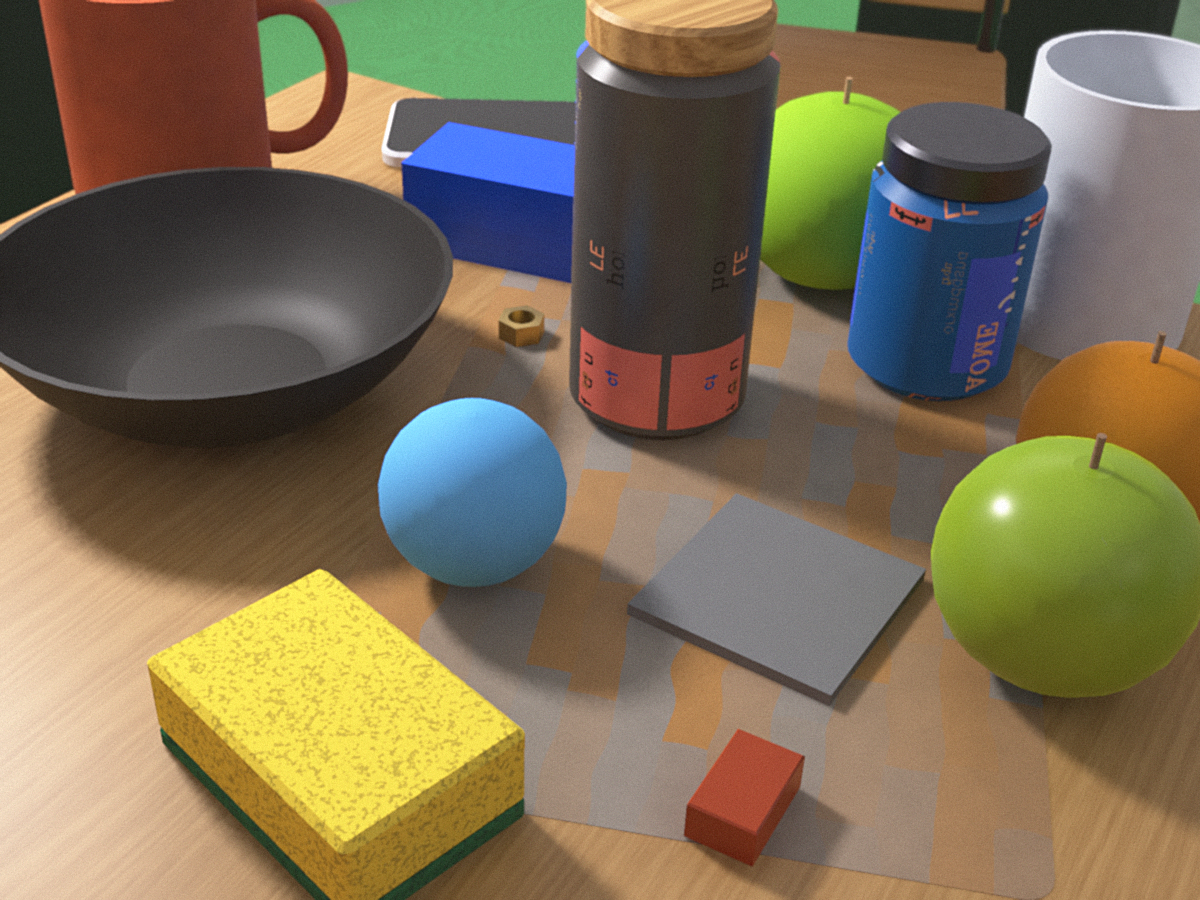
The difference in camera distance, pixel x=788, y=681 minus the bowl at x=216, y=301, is -15.5 cm.
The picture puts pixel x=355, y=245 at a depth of 58.2 cm.
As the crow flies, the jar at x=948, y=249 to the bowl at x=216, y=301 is 27.8 cm.
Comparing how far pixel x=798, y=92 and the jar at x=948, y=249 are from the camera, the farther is pixel x=798, y=92.
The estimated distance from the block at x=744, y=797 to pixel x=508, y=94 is 294.2 cm.
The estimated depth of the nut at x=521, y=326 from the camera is 57.4 cm.
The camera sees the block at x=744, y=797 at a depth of 38.0 cm.
